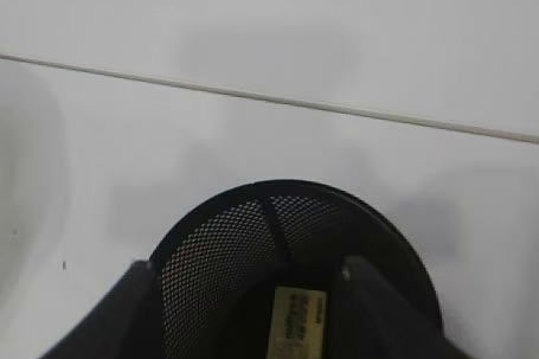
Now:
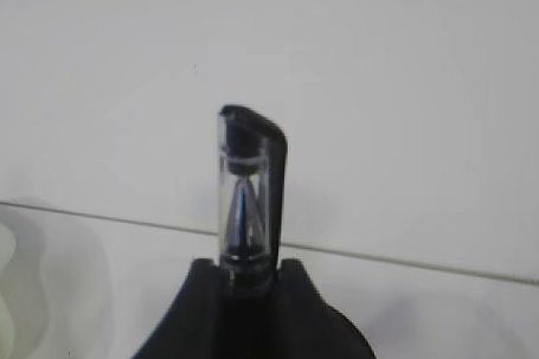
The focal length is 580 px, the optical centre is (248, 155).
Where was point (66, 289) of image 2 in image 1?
[11, 153]
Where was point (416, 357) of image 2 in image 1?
[457, 247]
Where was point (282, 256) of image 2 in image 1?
[285, 116]
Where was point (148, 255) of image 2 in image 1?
[113, 112]
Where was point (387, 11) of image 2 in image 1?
out of view
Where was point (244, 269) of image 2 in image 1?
moved
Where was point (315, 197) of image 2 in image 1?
[331, 39]
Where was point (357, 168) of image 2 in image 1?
[388, 1]
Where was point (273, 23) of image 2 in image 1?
out of view
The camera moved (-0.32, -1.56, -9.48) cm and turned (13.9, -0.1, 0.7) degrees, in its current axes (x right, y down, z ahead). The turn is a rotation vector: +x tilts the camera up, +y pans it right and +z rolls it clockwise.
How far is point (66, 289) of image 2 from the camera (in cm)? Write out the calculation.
Match in image 1: (11, 153)
Lens distortion: small
Corrected for the turn = (11, 153) rotated by (-13.9, 0.1, -0.7) degrees = (6, 299)
Shift in x = 6 - 66 = -60 px
Pixels from centre = 6 - 248 = -242 px
Depth = (focal length * move right - pixels from centre * move ahead) / shift = (580 * (-0.32) - (-242) * (-9.48)) / (-60) = (-185.6 - 2294.16) / (-60) = -2479.76 / (-60) = 41.3 cm
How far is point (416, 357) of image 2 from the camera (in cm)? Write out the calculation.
Match in image 1: (457, 247)
Lens distortion: small
Corrected for the turn = (457, 247) rotated by (-13.9, 0.1, -0.7) degrees = (475, 397)
Shift in x = 475 - 416 = 59 px
Pixels from centre = 475 - 248 = 227 px
Depth = (focal length * move right - pixels from centre * move ahead) / shift = (580 * (-0.32) - 227 * (-9.48)) / 59 = (-185.6 - (-2151.96)) / 59 = 1966.36 / 59 = 33.3 cm
